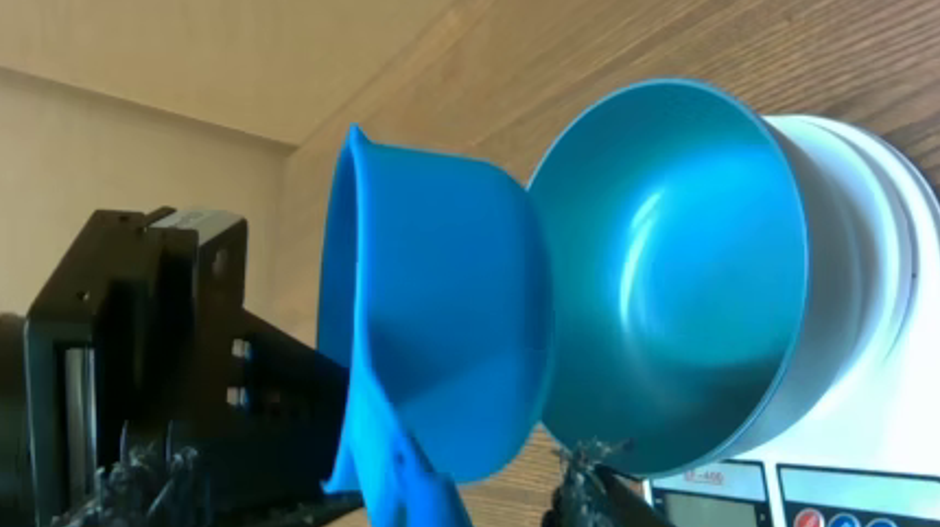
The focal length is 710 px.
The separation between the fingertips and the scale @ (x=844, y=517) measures 27.7 cm.
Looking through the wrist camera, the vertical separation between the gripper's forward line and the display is 19.1 cm down.
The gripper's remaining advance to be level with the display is 17.7 cm.
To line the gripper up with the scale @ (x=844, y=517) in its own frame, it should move 18.6 cm right and 15.0 cm down.
